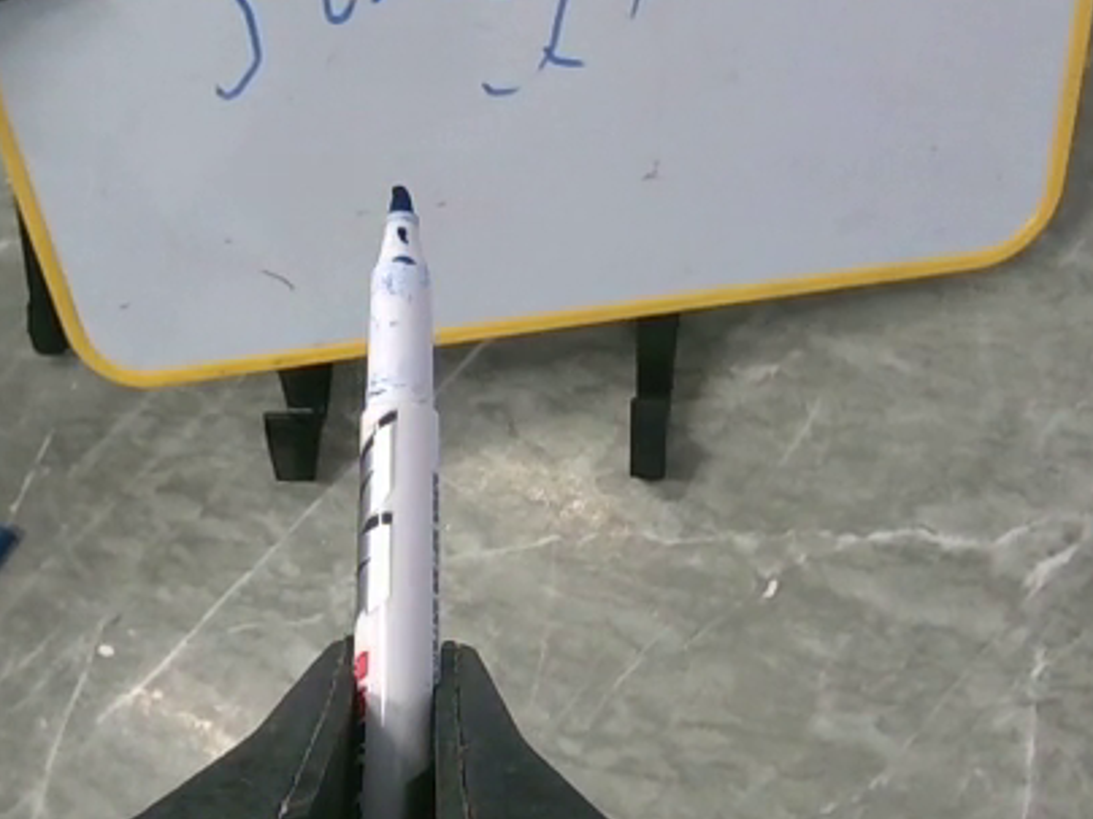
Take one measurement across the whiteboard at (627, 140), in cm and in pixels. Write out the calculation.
Physical span ≈ 34.4 cm
Edge pixels: (1, 140), (1070, 140)
Span in pixels = 1070 − 1 = 1069 px
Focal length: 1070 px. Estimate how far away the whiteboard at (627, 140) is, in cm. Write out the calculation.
Distance = focal length × physical span ÷ span in pixels = 1070 × 34.4 ÷ 1069 = 34.4 cm
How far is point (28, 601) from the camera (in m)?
0.504
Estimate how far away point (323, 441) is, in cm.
46.4
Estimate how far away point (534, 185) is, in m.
0.350
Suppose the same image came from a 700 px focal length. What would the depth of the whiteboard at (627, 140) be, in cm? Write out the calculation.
Distance = focal length × physical span ÷ span in pixels = 700 × 34.4 ÷ 1069 = 22.5 cm
